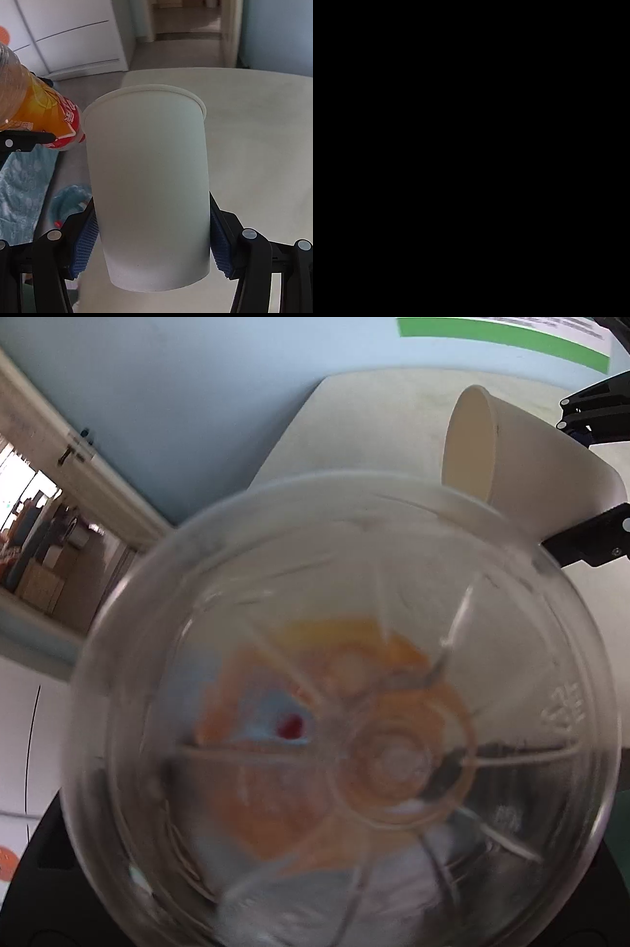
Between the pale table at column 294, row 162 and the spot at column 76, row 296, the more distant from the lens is the pale table at column 294, row 162.
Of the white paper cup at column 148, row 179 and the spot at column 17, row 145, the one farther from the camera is the spot at column 17, row 145.
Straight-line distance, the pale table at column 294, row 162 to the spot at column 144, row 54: 1.76 m.
